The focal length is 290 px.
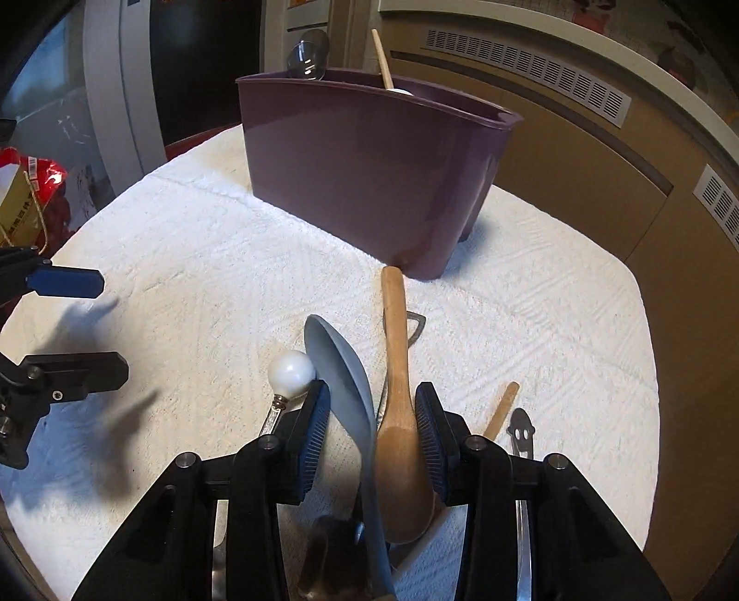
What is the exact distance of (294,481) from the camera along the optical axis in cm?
6.7

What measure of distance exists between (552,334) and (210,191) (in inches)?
12.01

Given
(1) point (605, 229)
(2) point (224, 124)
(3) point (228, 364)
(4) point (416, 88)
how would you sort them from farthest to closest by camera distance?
(2) point (224, 124) > (1) point (605, 229) > (4) point (416, 88) > (3) point (228, 364)

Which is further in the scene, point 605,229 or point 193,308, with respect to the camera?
point 605,229

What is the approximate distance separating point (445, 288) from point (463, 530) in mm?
138

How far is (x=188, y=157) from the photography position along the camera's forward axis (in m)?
0.27

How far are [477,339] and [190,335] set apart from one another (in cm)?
16.3

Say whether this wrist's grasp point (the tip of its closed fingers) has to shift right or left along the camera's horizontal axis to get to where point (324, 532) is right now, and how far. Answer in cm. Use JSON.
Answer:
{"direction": "left", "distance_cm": 2.0}

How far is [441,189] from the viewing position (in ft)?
0.42

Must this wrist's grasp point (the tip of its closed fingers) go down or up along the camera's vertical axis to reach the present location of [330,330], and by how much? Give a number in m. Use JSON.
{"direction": "up", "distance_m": 0.029}

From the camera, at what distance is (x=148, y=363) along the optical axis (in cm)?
12.2

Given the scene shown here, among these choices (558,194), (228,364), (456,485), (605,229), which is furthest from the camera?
(558,194)

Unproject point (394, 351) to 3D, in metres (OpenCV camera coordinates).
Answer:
(0.012, 0.019, 0.139)

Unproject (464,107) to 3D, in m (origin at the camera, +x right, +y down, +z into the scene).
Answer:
(0.063, -0.137, 0.146)

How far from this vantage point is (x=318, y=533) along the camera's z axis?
0.298 ft

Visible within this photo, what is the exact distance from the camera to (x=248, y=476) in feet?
0.20

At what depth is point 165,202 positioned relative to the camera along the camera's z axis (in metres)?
0.21

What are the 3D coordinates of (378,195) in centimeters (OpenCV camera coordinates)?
(0.4, -6.6, 15.0)

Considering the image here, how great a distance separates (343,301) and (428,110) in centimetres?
11.0

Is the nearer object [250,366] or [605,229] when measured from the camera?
[250,366]

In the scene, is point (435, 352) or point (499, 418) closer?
point (499, 418)

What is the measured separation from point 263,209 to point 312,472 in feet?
0.64

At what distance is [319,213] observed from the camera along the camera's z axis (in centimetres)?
18.6

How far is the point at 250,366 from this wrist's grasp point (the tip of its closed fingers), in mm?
62

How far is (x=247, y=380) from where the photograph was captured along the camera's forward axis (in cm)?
12.7

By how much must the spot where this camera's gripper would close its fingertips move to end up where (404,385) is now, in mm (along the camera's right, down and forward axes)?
(15, -3, -1)

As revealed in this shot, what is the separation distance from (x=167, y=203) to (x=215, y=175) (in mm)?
59
